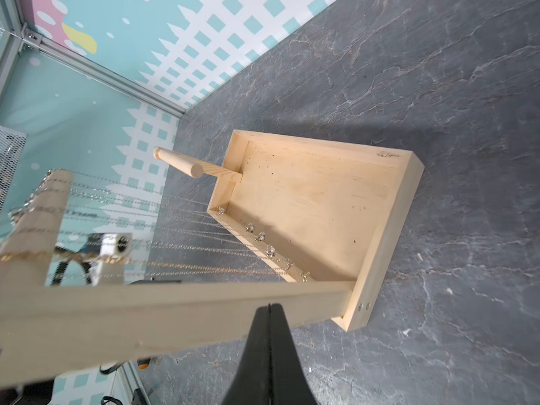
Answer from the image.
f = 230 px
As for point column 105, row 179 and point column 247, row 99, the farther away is point column 105, row 179.
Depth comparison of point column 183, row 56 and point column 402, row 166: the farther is point column 183, row 56.
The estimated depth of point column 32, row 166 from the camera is 59.0cm.
